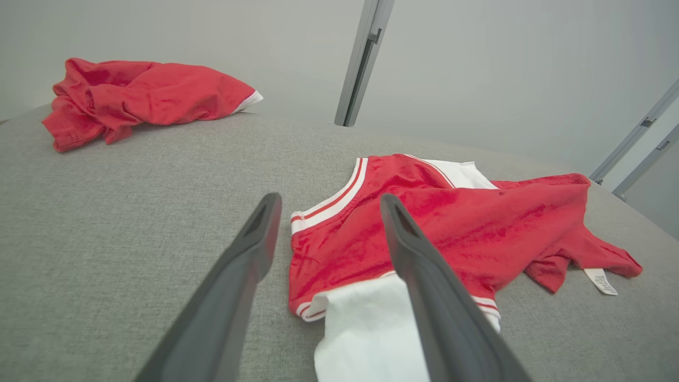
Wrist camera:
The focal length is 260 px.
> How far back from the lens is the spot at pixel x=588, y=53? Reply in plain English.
712 mm or so.
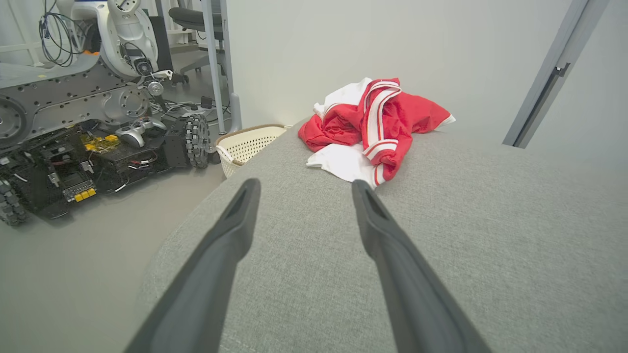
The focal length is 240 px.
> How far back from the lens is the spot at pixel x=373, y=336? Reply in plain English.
177 mm or so.
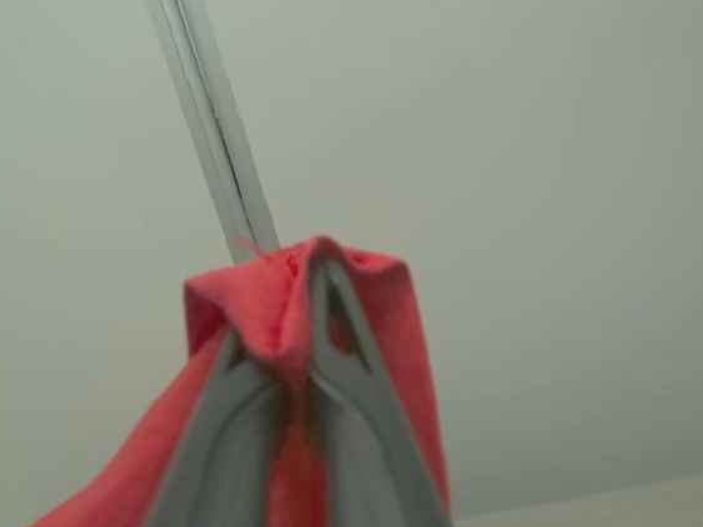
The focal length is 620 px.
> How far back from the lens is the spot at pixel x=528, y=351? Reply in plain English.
828 mm or so.
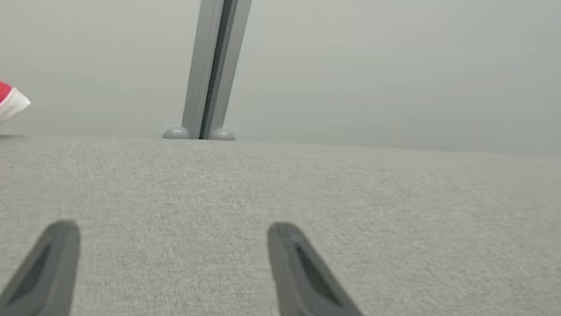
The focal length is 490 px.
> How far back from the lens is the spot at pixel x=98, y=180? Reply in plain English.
315 mm or so.
